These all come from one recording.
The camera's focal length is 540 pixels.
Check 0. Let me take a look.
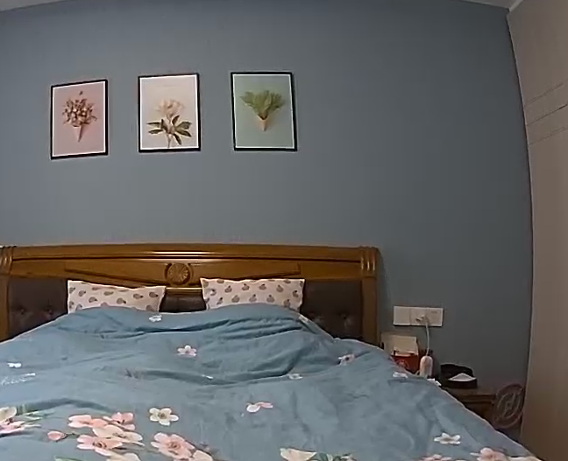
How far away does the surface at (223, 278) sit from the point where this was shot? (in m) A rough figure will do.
2.4 m.
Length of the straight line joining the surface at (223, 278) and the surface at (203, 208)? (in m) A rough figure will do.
0.4 m.
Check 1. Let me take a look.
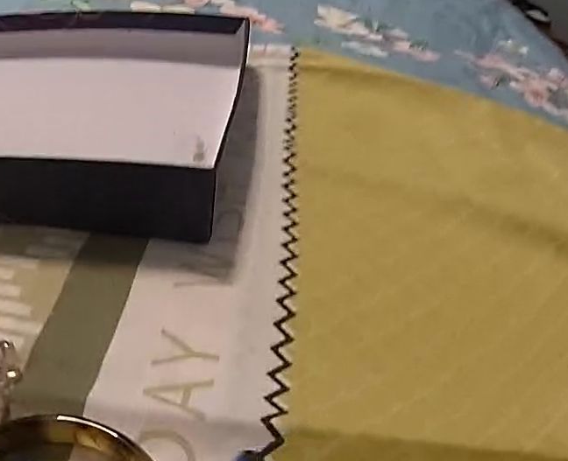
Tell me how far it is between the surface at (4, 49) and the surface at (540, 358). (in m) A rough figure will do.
0.3 m.
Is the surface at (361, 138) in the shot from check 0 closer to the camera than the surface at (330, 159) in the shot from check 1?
Nope.
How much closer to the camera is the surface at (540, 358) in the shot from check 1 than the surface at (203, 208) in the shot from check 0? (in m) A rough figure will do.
2.3 m.
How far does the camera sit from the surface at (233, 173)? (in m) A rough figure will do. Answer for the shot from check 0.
2.5 m.
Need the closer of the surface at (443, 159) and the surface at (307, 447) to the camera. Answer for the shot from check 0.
The surface at (307, 447).
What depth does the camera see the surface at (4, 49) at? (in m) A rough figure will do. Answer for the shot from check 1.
0.3 m.
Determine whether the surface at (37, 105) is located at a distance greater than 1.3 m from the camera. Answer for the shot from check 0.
Yep.
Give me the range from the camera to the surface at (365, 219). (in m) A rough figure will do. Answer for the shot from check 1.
0.2 m.
